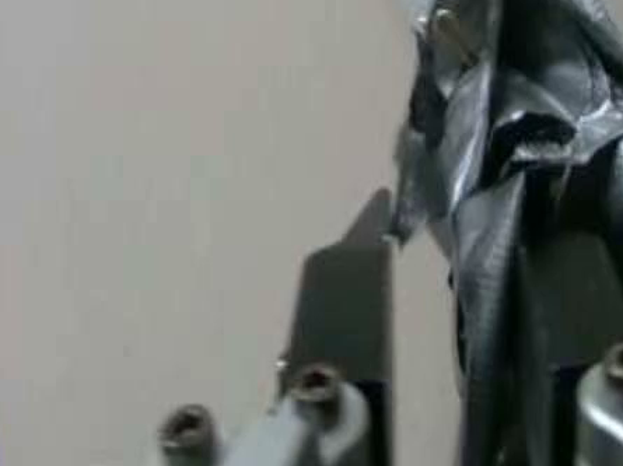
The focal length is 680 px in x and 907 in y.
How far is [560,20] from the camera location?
0.391 feet

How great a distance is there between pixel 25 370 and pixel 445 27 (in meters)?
0.46

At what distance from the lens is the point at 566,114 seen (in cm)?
11.8

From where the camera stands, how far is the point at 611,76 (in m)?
0.12

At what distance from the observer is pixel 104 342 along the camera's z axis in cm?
39.3

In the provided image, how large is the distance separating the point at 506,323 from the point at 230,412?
194 millimetres

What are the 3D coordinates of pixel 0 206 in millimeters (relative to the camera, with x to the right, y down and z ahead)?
(-235, -16, 548)

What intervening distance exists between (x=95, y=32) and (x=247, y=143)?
0.16 metres

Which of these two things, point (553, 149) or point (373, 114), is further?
point (373, 114)

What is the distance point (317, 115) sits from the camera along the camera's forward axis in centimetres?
22.3

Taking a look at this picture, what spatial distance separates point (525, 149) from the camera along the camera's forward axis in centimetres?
11.7

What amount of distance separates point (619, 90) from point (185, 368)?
0.775ft

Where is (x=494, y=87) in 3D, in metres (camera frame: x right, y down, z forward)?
(0.035, -0.021, 0.125)

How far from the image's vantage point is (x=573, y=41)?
0.389 ft

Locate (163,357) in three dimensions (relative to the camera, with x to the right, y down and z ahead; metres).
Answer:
(-0.068, 0.043, 0.332)

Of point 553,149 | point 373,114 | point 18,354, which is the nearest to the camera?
point 553,149

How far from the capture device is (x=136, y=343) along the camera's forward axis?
1.167 feet

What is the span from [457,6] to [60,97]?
345 mm

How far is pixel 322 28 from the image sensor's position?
21.7cm

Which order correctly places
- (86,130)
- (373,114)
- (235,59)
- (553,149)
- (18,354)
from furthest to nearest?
(18,354) → (86,130) → (235,59) → (373,114) → (553,149)

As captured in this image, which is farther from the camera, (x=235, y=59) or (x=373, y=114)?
(x=235, y=59)

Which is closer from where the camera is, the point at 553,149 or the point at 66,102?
the point at 553,149

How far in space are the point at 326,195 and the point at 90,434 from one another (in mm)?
259
